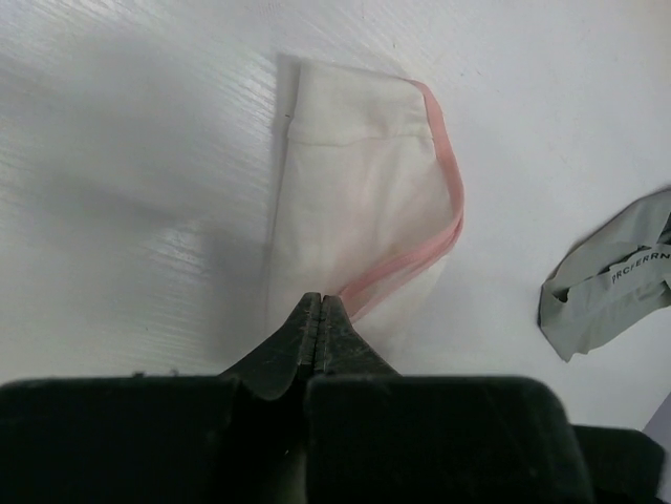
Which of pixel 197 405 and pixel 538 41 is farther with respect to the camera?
pixel 538 41

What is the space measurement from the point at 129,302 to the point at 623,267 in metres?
0.401

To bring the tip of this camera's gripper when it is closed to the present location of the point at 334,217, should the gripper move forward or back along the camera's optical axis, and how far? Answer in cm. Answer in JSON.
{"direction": "forward", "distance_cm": 5.1}

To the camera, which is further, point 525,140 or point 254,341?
point 525,140

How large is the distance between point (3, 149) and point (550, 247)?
1.081ft

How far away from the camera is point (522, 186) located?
0.270 m

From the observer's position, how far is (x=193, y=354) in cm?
20.4

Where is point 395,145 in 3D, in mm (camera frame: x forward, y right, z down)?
(202, 28, -55)

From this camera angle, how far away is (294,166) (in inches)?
7.25

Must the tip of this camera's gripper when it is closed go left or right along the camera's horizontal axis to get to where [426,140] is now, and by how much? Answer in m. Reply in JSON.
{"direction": "right", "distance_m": 0.051}

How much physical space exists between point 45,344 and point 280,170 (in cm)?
12.3

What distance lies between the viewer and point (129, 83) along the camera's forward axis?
14.7cm

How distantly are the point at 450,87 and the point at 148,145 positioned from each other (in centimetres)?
14.9

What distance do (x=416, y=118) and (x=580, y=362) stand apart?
35.5cm

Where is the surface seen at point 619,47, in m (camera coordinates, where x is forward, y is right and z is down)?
(0.259, 0.179, -0.134)

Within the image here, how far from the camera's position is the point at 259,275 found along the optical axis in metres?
0.204

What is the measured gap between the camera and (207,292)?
19.4 cm

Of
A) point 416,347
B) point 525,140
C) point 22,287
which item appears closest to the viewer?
point 22,287

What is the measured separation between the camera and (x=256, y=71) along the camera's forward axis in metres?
0.165

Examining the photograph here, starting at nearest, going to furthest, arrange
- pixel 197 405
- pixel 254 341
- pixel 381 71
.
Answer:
pixel 197 405 < pixel 381 71 < pixel 254 341

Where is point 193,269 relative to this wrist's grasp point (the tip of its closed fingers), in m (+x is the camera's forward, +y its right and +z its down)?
(0.037, -0.060, -0.011)

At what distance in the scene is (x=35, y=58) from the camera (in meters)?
0.132

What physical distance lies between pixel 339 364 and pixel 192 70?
5.10 inches

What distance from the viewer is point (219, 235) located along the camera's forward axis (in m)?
0.186

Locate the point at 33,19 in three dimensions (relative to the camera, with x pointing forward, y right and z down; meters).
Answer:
(0.128, -0.096, -0.075)

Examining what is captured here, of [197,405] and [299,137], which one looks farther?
[299,137]

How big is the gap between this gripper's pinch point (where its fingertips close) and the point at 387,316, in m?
0.095
